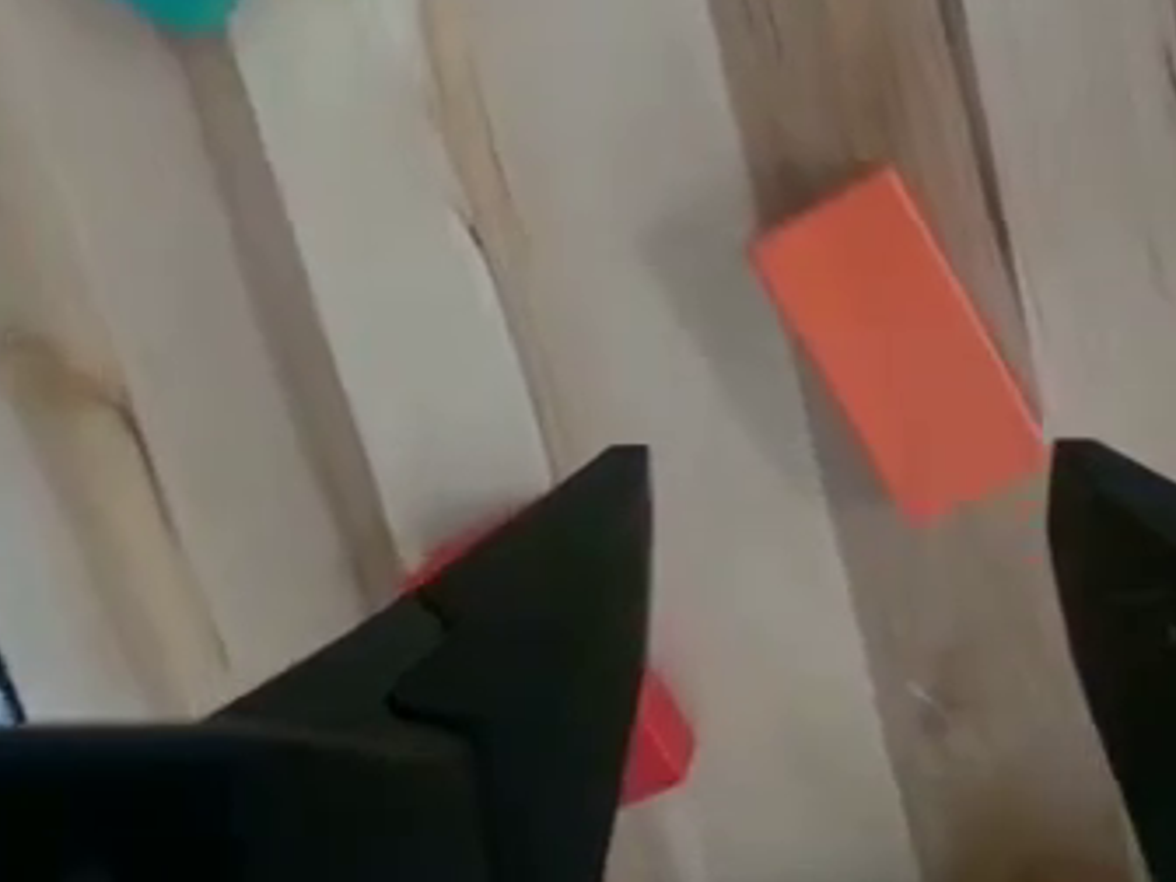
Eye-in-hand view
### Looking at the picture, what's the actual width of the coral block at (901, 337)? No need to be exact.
approx. 3 cm

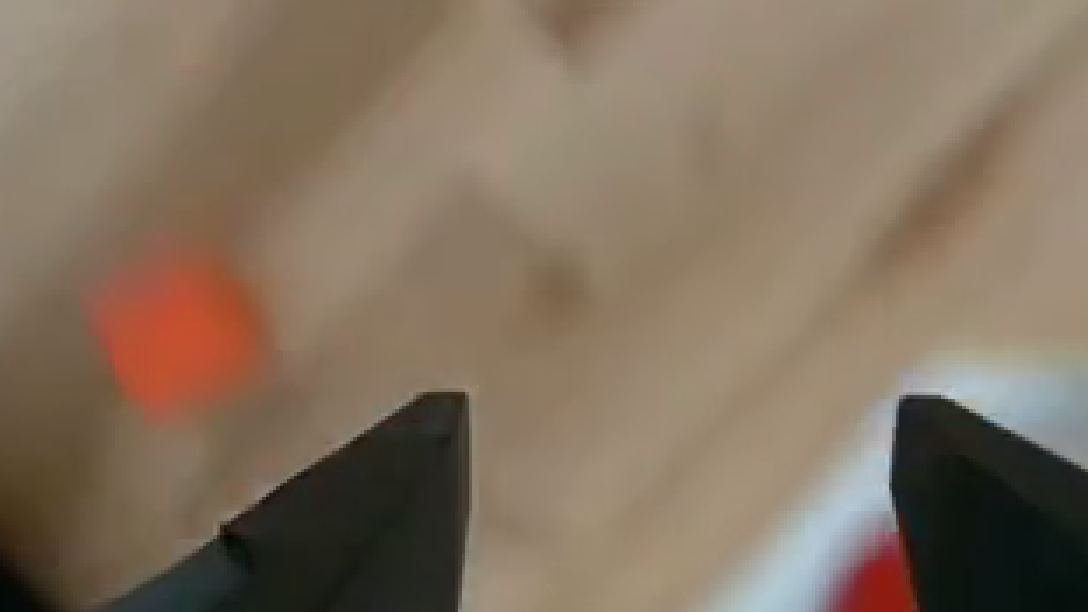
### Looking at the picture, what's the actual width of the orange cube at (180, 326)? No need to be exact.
approx. 4 cm

